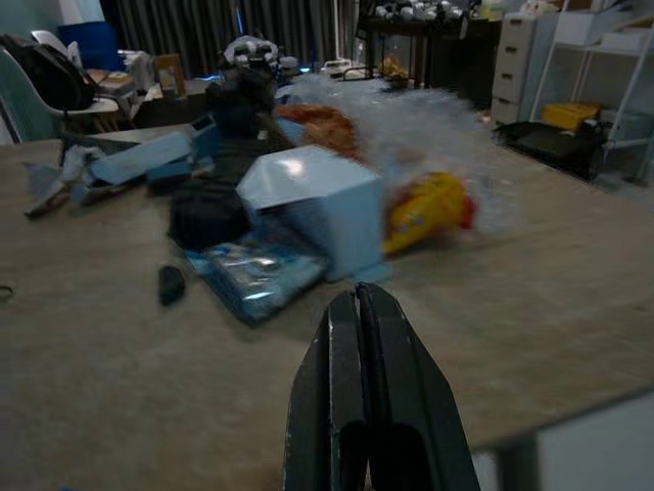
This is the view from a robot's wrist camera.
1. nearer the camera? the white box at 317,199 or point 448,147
The white box at 317,199 is in front.
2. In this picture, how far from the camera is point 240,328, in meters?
Roughly 0.250 m.
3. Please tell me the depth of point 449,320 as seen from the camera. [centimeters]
24.8 cm or so.
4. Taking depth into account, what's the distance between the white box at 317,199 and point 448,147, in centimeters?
My estimate is 12.4 cm.
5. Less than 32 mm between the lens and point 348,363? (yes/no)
no
